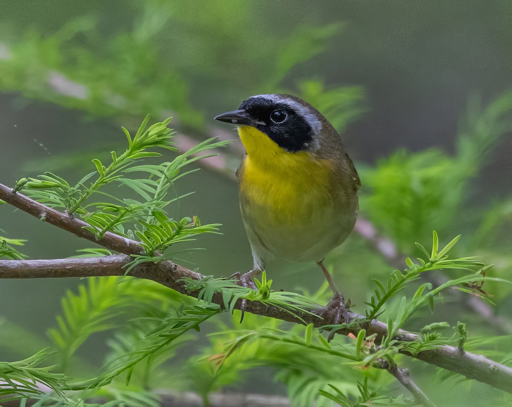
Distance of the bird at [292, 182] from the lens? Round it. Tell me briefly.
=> The bird at [292, 182] sits about 0.22 m away.
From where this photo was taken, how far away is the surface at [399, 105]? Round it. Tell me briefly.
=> About 0.27 m from the camera.
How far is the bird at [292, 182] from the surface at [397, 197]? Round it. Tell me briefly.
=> Looks like 0.04 m.
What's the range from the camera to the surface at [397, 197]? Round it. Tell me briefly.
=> Somewhere near 0.24 m.
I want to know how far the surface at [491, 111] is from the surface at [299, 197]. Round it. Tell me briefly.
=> About 0.08 m apart.
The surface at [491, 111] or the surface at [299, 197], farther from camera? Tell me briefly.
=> the surface at [491, 111]
